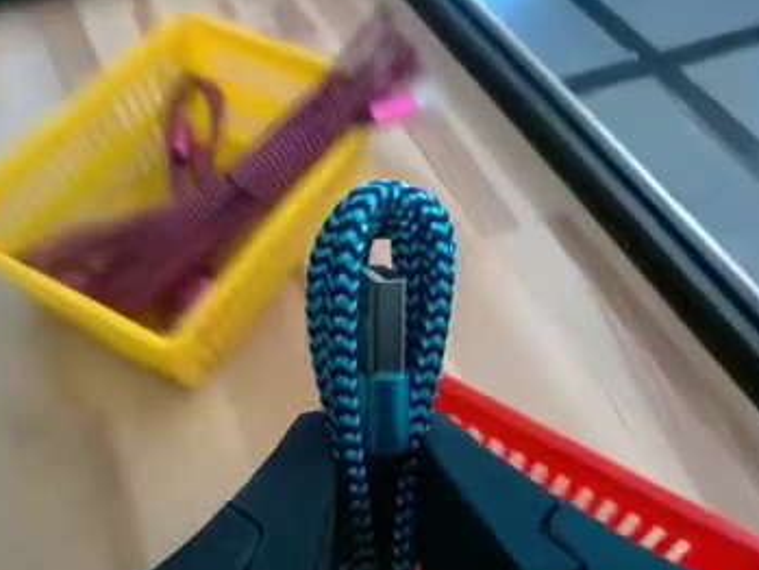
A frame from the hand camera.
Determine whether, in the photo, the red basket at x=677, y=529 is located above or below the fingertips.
Below
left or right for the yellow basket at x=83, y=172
Left
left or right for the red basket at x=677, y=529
Right
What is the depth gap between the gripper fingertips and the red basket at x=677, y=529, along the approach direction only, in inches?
About 2.5 inches
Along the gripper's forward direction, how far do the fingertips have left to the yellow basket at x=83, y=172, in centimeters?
About 20.7 centimeters
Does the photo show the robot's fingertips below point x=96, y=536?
No
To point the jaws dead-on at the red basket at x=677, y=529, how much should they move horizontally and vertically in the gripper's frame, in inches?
Right: 3.4 inches / down: 2.4 inches
